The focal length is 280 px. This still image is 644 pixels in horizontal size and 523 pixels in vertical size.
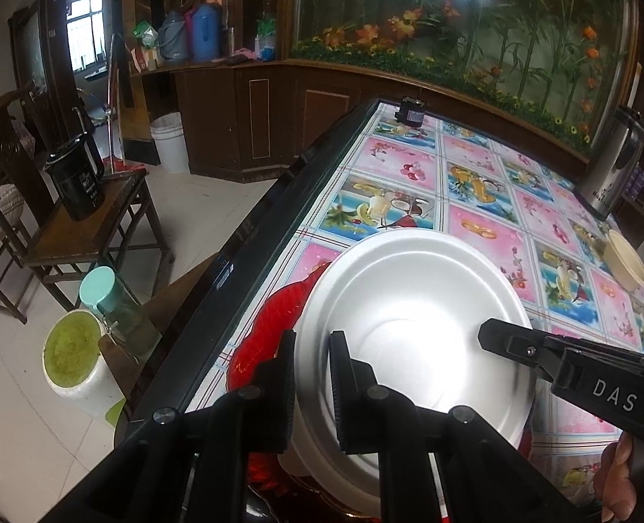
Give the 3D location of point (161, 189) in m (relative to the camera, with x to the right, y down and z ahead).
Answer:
(-0.994, -0.451, 1.507)

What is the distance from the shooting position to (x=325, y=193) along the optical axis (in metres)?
0.337

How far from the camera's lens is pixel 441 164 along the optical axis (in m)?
0.434

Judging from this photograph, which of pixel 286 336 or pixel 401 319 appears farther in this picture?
pixel 401 319

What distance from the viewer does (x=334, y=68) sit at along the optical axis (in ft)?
3.617

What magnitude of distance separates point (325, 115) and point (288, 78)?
0.278 meters

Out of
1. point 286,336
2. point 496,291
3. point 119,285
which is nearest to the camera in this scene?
point 286,336

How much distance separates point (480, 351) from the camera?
14.4 cm

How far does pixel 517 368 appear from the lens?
122mm

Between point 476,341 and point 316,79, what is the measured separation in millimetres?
1405

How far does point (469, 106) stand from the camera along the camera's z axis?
1.033m

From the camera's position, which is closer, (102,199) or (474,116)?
(102,199)

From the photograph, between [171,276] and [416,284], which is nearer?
[416,284]

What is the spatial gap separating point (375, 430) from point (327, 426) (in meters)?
0.031

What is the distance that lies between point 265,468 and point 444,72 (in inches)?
59.01

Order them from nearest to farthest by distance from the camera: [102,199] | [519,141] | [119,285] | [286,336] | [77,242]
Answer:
1. [286,336]
2. [119,285]
3. [77,242]
4. [102,199]
5. [519,141]

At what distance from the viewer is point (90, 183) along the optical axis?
0.625 metres

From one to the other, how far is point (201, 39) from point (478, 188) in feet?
4.951

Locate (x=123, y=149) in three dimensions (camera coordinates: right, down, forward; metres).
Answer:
(-1.532, -0.883, 1.666)

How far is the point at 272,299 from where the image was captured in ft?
0.565

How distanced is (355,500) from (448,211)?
0.342 metres

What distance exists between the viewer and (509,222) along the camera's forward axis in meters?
0.345

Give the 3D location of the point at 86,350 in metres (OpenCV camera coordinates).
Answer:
(-0.584, 0.221, 0.493)
